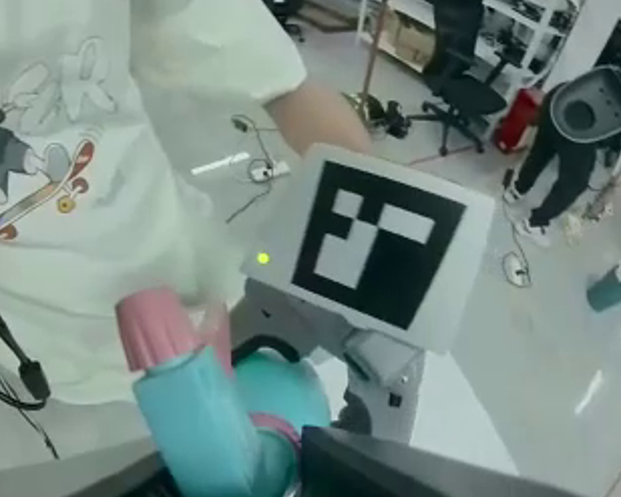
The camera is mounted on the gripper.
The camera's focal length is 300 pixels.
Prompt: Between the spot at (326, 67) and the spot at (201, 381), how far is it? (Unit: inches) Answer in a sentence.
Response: The actual distance between the spot at (201, 381) and the spot at (326, 67) is close to 131.6 in.

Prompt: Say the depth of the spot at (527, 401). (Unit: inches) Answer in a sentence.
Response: The depth of the spot at (527, 401) is 52.6 in.

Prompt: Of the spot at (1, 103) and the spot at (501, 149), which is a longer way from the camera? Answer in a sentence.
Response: Of the pair the spot at (1, 103) and the spot at (501, 149), the one farther out is the spot at (501, 149).

